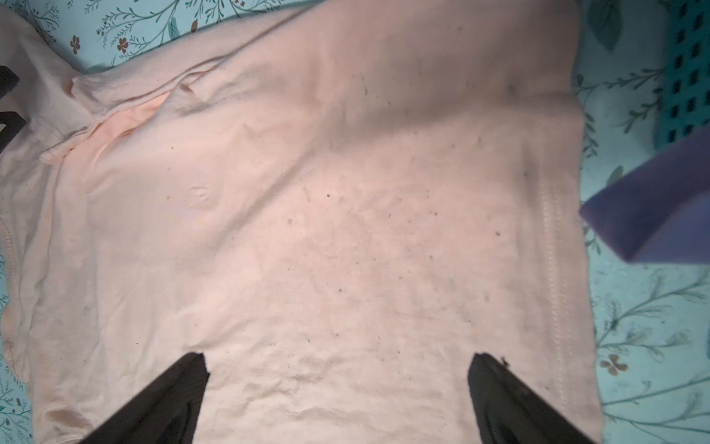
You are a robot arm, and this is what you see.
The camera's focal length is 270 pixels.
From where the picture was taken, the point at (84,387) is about 331 millimeters away.
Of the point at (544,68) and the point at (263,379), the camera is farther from the point at (263,379).
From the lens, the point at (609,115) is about 160 millimeters away.
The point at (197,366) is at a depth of 85 millimeters.
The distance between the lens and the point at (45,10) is 277 millimeters.
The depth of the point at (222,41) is 221 millimeters.
